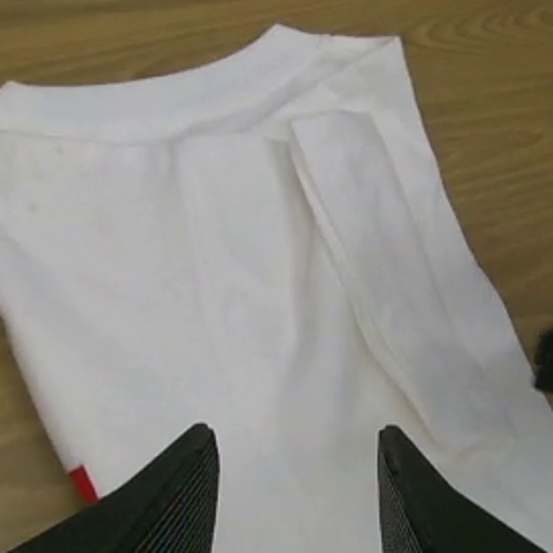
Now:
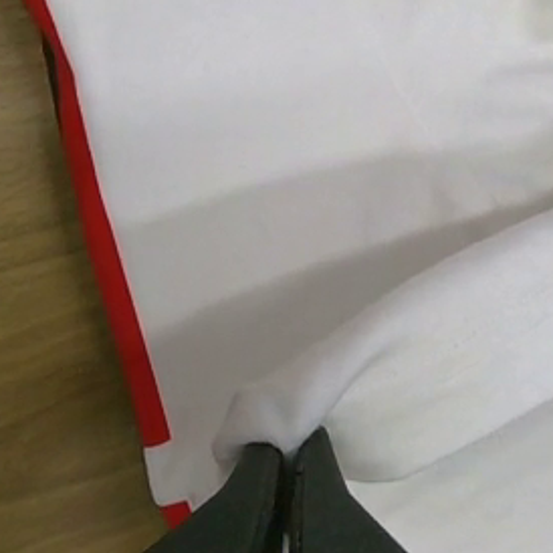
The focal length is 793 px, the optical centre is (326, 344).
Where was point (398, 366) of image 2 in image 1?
out of view
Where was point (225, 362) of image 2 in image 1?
out of view
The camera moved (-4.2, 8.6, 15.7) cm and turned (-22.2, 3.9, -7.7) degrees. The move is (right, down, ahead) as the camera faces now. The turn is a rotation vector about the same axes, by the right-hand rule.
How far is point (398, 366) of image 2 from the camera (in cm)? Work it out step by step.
Same point in image 1: out of view, so can't triangulate
Depth ≈ 16.7 cm
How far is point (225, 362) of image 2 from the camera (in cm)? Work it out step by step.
Same point in image 1: out of view, so can't triangulate
Depth ≈ 21.2 cm
